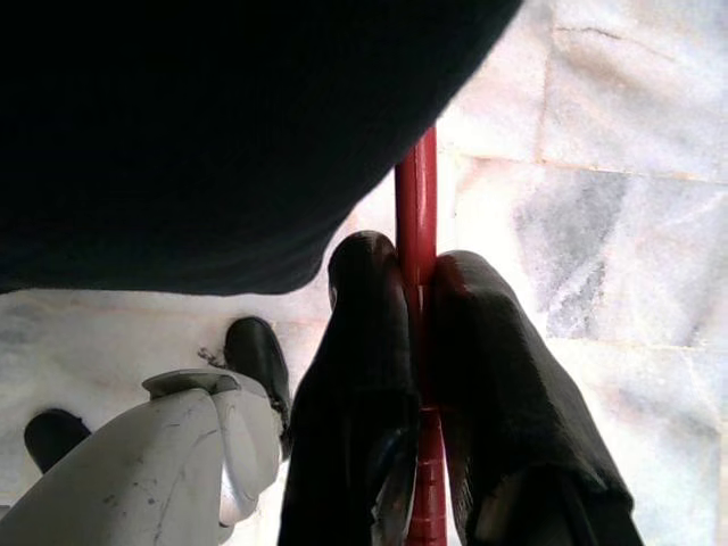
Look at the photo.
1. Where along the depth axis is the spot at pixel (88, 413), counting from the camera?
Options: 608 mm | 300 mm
608 mm
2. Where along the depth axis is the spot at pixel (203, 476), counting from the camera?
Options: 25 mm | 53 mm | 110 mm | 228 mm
228 mm
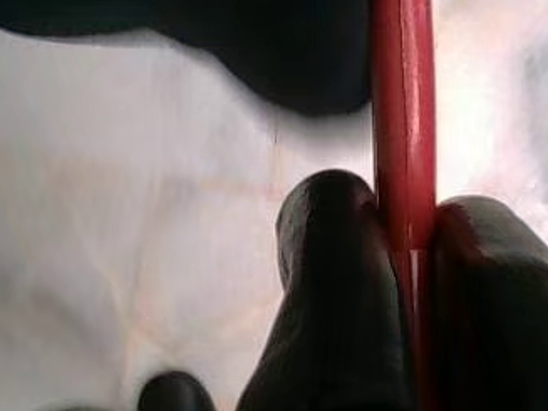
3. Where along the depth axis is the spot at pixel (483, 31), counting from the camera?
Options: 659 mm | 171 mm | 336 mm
659 mm
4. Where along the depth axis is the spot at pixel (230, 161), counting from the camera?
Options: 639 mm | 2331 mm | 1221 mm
639 mm
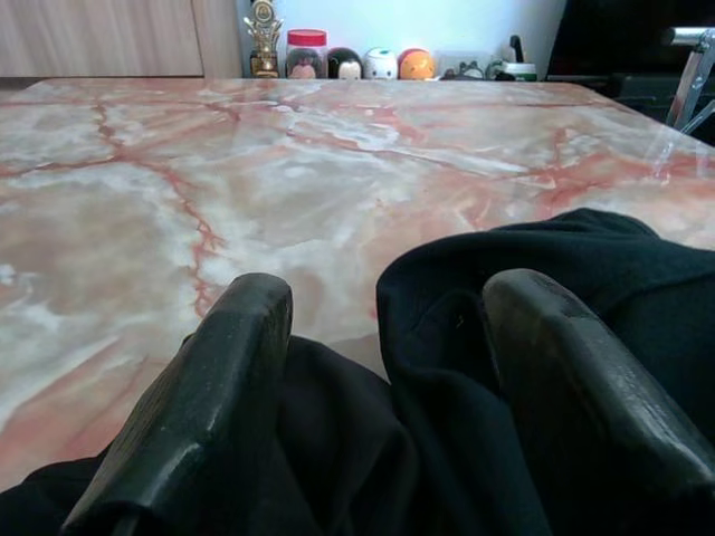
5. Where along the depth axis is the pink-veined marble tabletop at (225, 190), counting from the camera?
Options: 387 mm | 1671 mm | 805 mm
387 mm
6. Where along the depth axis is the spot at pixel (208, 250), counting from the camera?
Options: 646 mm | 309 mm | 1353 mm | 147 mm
309 mm
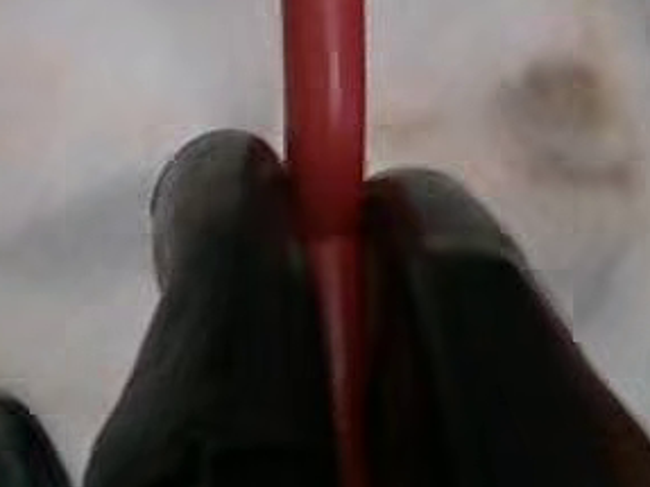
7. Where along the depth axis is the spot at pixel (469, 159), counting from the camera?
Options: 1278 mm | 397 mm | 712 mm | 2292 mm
712 mm
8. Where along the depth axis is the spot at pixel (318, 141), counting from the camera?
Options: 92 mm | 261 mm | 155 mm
92 mm
